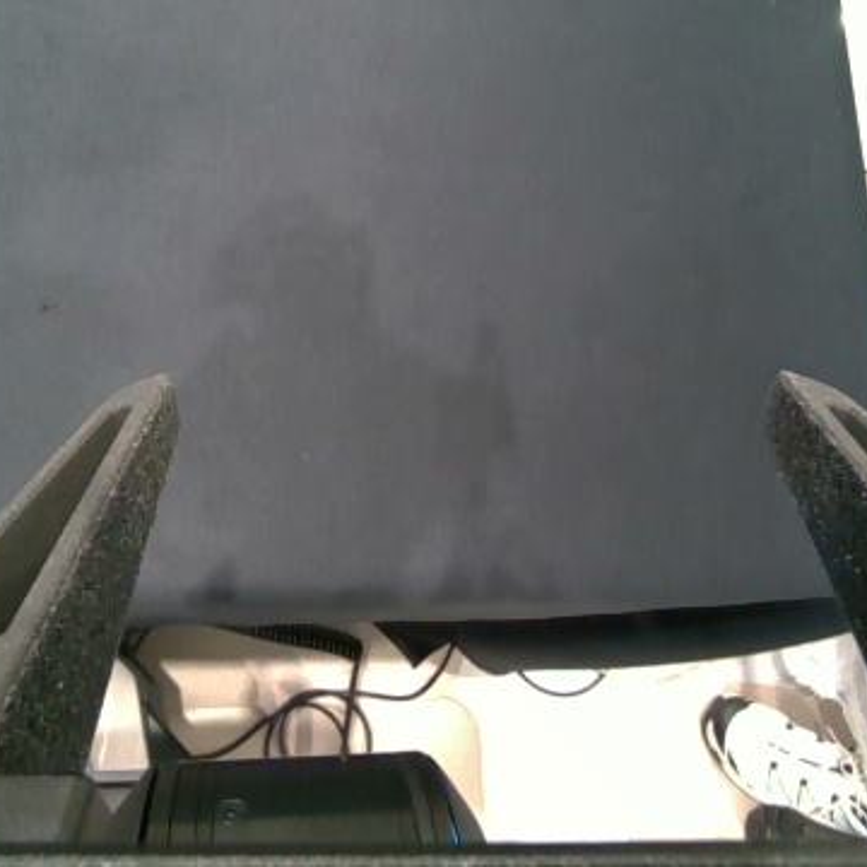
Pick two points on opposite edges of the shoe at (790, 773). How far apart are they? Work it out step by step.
Real span ~ 11.3 cm
Endpoints: (772, 806), (812, 735)
Apparent span = sqrt((812 - 772)**2 + (806 - 735)**2) = 81 px
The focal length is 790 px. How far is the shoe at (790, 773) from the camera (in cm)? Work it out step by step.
Distance from the camera = focal length * real span / apparent span = 790 * 11.3 / 81 = 110.2 cm
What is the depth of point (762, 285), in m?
0.355
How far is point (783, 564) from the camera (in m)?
0.329
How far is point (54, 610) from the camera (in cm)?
8.0
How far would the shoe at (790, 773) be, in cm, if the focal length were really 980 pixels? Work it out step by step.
Distance from the camera = focal length * real span / apparent span = 980 * 11.3 / 81 = 136.7 cm
